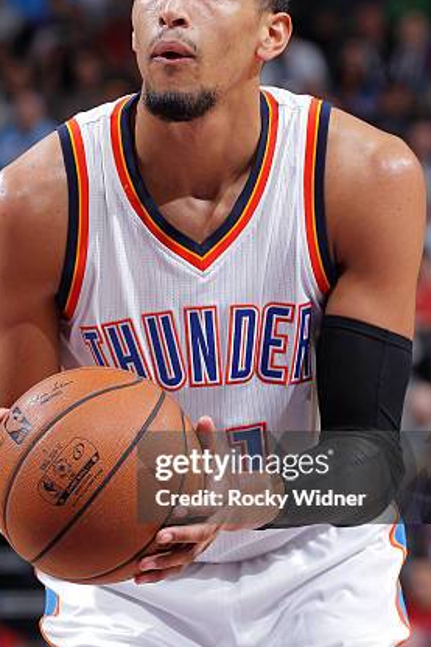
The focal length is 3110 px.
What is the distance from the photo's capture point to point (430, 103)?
22.5 m

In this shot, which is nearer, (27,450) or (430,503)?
(27,450)

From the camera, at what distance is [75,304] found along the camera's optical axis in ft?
25.1

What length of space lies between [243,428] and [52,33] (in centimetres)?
1545

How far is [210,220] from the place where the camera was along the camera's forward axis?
7.70 meters

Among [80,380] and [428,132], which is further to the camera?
[428,132]

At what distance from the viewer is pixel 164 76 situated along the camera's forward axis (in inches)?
286

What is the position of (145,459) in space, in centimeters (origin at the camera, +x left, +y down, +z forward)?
(15, 29, 664)

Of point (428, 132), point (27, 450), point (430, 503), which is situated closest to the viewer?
point (27, 450)

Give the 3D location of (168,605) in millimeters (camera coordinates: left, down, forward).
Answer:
(113, 686, 7563)

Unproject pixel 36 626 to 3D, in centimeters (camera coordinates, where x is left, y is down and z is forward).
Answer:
(103, 175, 1797)

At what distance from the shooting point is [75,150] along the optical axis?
25.2ft

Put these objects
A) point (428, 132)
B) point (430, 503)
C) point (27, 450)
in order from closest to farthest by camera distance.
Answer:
point (27, 450) < point (430, 503) < point (428, 132)

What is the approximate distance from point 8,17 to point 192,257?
15.9m

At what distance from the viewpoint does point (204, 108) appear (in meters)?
7.41

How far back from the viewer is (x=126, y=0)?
932 inches

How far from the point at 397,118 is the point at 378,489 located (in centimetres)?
1433

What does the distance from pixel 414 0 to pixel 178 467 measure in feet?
60.7

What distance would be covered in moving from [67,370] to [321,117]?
113cm

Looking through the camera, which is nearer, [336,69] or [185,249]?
[185,249]

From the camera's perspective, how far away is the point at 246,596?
7.58 meters

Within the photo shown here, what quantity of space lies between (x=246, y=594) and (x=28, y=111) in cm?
1372

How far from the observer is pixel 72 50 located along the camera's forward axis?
22.2 metres
